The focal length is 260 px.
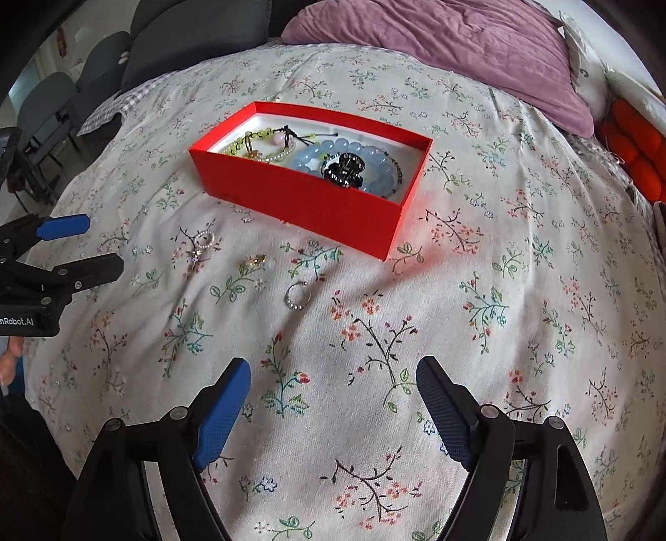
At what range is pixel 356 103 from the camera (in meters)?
0.271

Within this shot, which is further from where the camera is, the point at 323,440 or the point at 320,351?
the point at 320,351

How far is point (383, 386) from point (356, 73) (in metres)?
0.409

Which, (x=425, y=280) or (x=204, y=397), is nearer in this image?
(x=204, y=397)

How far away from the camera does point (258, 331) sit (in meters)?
0.160

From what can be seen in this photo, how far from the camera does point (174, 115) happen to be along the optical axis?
1.084ft

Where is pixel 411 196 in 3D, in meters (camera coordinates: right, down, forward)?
(0.048, -0.060, 0.148)

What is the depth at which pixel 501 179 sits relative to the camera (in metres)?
0.221

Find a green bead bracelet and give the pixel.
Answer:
(249,144)

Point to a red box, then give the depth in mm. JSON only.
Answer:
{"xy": [316, 204], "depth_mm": 162}

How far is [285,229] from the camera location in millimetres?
190

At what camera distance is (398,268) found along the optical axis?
0.584ft

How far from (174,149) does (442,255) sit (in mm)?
338

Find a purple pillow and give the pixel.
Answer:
(450, 46)

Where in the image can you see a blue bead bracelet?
[333,156]

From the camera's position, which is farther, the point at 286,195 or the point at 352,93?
the point at 352,93

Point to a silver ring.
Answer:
(297, 294)

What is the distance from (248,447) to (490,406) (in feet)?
0.417

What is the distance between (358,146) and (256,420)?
0.670 ft

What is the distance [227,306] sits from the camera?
167 mm

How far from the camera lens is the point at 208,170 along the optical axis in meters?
0.180

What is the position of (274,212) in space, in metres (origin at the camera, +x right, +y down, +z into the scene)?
(-0.046, -0.063, 0.190)

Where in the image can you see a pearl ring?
[203, 239]
